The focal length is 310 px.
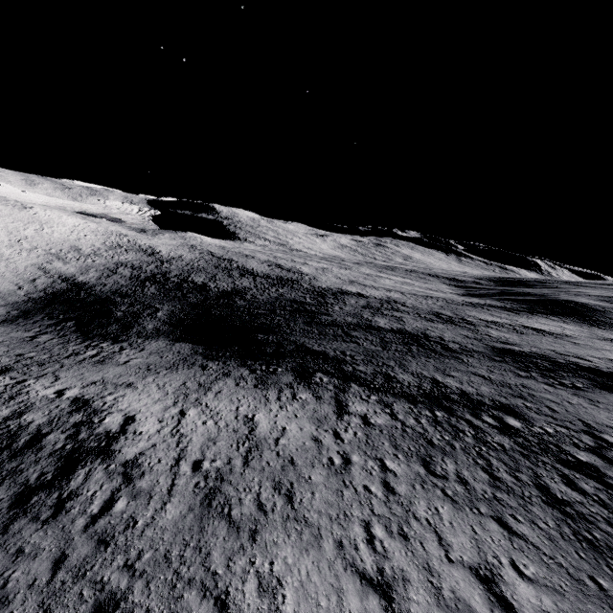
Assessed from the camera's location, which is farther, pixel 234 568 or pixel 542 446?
pixel 542 446

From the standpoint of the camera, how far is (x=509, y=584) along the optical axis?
8.78 meters

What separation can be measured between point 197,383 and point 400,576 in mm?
18410

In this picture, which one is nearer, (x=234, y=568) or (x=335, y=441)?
(x=234, y=568)

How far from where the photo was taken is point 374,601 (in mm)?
8047

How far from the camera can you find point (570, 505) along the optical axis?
39.5 ft

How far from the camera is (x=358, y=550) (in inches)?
374

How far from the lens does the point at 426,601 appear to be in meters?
8.16

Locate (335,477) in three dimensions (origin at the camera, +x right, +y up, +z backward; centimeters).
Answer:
(122, -714, -1280)

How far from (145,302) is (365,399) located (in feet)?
159

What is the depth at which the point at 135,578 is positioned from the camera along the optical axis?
8.17m

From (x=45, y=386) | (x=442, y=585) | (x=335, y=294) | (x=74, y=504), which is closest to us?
(x=442, y=585)

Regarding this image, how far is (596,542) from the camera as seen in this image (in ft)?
34.1

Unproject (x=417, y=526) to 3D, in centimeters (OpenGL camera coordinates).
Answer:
(382, -760, -1059)

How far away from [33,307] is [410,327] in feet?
197

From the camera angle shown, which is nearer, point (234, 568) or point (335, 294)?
point (234, 568)

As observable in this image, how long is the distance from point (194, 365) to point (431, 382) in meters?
20.6

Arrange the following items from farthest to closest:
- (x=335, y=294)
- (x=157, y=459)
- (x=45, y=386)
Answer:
1. (x=335, y=294)
2. (x=45, y=386)
3. (x=157, y=459)

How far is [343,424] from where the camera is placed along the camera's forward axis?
17.3 metres

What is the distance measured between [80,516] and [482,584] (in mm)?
12572

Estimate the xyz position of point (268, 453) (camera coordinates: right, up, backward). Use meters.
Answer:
(-1.77, -6.87, -14.31)

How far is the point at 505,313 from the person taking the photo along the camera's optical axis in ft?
193

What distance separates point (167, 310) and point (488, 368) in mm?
46502
